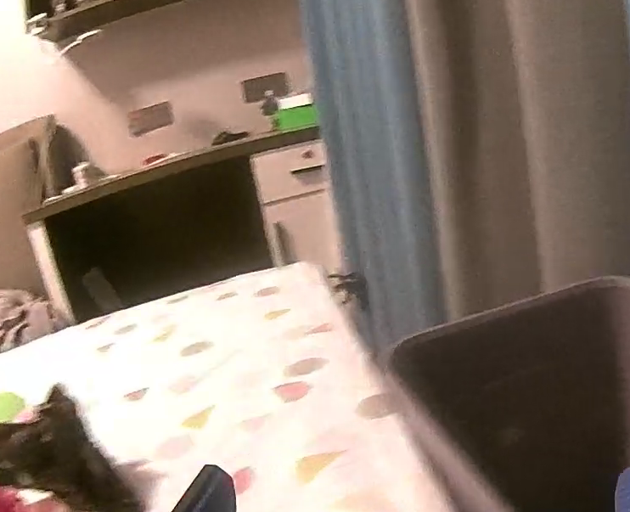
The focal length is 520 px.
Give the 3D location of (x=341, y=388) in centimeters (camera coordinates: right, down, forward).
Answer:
(2.0, 10.2, 39.9)

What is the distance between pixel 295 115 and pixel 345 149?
0.638 m

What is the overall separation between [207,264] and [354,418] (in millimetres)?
1409

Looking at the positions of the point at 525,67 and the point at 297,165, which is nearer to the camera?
the point at 525,67

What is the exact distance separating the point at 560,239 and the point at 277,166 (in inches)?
44.55

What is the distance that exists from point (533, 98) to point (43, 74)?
1.976 m

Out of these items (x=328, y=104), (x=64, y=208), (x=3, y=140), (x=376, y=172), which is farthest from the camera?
(x=3, y=140)

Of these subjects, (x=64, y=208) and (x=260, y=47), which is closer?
(x=64, y=208)

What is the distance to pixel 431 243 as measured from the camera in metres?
0.653

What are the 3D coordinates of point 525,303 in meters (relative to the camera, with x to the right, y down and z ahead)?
(0.159, 0.034, 0.376)

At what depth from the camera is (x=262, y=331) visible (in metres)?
0.545

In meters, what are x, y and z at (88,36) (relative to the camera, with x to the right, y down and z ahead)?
(-0.810, -0.770, 1.593)

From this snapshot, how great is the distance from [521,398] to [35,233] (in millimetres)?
1471

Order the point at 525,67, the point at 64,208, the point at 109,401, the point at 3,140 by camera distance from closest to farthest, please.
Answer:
the point at 525,67 < the point at 109,401 < the point at 64,208 < the point at 3,140

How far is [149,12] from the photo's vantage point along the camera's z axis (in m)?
1.815

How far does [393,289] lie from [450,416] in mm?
592

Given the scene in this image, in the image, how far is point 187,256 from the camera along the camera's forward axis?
5.651 feet

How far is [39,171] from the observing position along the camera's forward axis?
1705mm

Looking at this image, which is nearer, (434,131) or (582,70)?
(582,70)

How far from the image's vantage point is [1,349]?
127.1 centimetres

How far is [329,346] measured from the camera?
0.474 m

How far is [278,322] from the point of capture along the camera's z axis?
557 millimetres

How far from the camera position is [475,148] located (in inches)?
19.59
